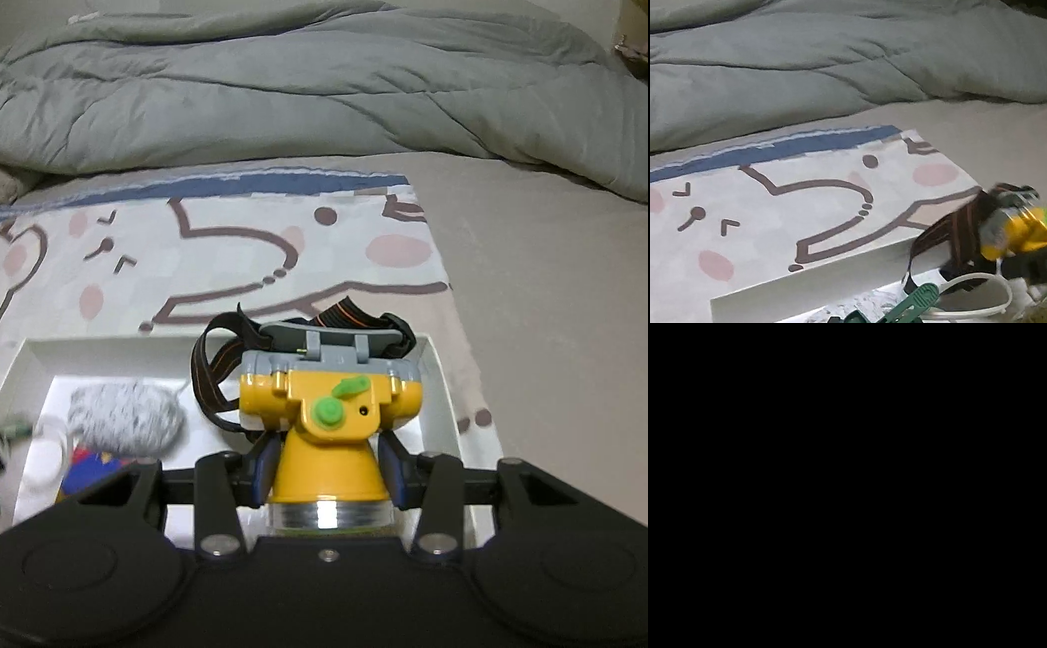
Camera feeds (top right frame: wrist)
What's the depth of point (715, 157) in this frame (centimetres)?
47.1

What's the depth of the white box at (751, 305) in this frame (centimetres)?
24.4

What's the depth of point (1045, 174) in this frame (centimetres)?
55.8

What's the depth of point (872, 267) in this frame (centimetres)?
28.9

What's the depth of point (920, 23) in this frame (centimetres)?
87.0

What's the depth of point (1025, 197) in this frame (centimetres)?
22.7

